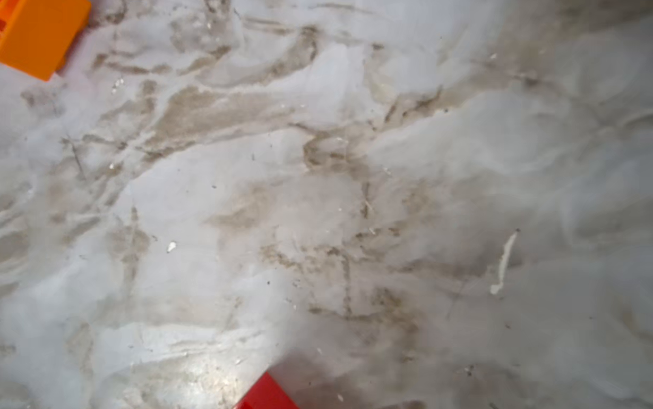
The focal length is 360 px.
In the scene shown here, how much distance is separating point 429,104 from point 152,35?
100 millimetres

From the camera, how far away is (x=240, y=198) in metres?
0.12

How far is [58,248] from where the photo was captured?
13.5 centimetres

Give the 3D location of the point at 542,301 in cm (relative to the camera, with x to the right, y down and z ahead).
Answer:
(6.4, 2.7, 10.4)

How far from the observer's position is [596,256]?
10.3 centimetres

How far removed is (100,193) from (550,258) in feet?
0.51

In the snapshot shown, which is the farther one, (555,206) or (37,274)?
(37,274)

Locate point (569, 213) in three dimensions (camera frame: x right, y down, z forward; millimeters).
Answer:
(71, 3, 105)

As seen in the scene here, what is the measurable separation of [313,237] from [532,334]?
0.238ft

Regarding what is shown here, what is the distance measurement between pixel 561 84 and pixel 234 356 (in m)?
0.13

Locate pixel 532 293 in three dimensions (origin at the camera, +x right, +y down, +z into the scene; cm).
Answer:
(6.1, 2.5, 10.5)

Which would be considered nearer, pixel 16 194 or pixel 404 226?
pixel 404 226

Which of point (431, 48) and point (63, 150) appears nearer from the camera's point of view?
point (431, 48)

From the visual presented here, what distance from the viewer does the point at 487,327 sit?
10.7cm

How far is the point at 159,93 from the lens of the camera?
131 mm

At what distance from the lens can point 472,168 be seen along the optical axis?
0.363 ft

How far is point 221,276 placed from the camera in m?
0.12

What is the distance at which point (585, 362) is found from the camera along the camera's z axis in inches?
3.98

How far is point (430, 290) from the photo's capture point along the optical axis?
0.362 ft

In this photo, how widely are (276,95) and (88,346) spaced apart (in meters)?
0.11

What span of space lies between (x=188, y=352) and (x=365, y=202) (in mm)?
80
